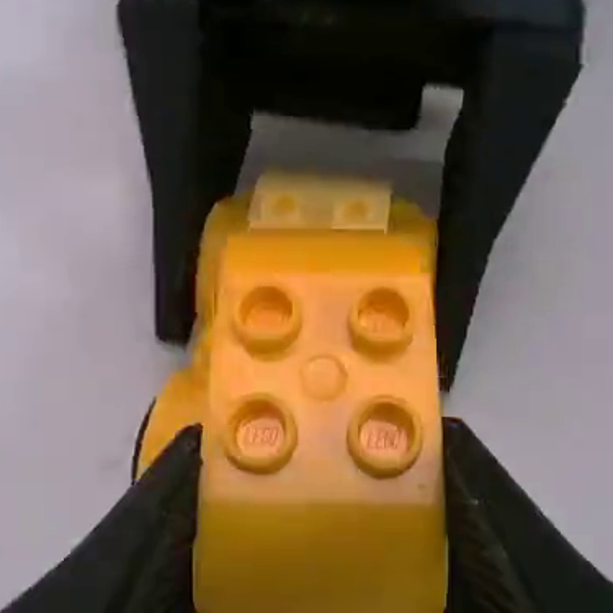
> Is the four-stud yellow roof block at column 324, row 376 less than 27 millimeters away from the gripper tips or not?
Yes
